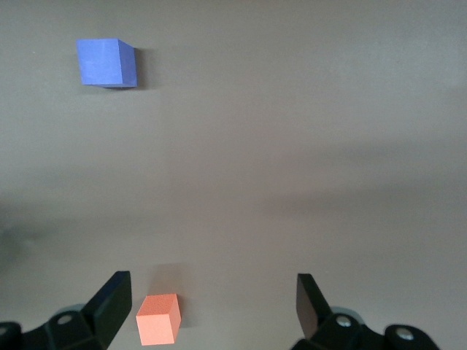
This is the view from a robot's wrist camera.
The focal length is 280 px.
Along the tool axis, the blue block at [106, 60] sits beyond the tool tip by 25.6 centimeters.
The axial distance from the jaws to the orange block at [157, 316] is 31.0 centimeters.
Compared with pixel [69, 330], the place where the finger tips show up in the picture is higher.
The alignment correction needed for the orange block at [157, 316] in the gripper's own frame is 12.3 centimeters left and 22.7 centimeters down.
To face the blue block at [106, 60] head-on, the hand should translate 16.8 centimeters left and 19.5 centimeters up.
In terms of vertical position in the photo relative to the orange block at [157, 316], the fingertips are further up.
